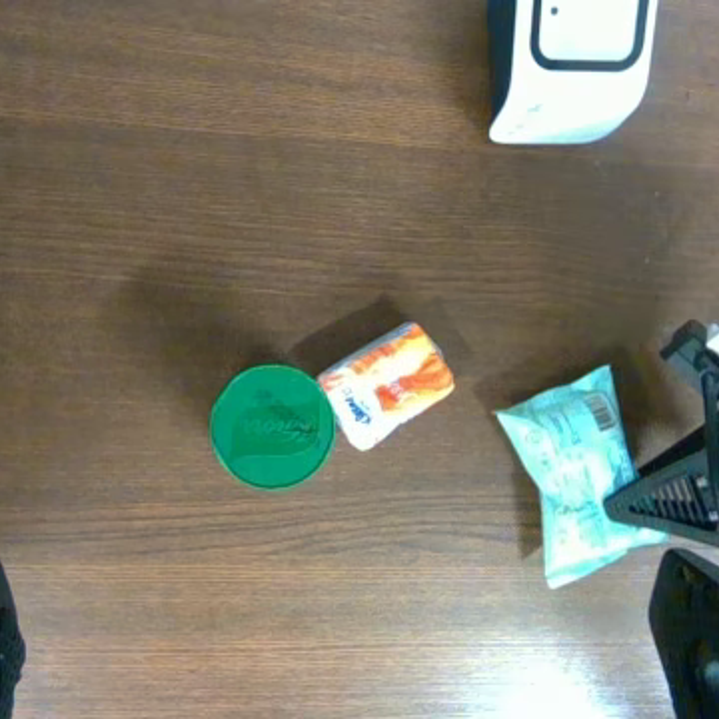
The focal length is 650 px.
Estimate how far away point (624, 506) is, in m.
0.41
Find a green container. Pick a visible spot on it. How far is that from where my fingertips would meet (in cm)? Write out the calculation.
Where the fingertips would meet: at (331, 590), depth ≈ 9.5 cm
Green container: at (270, 412), depth ≈ 34.0 cm
Ahead = object depth − fingertip depth = 34.0 − 9.5 = 24.5 cm
Right of the fingertips ≈ -3.4 cm
Down from the fingertips ≈ -0.7 cm
Straight-line distance = √(ahead² + right² + down²) = √(24.5² + (-3.4)² + (-0.7)²) = 24.7 cm
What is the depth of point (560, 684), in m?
0.44
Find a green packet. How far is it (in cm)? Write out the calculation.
Location: (564, 428)
Opposite edges: (550, 390), (608, 564)
Apparent size = √((608 − 550)² + (564 − 390)²) = 183 px
Physical size ≈ 12.0 cm
Depth = focal length × physical size ÷ apparent size = 650 × 12.0 ÷ 183 = 42.6 cm
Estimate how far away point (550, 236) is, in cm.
45.5
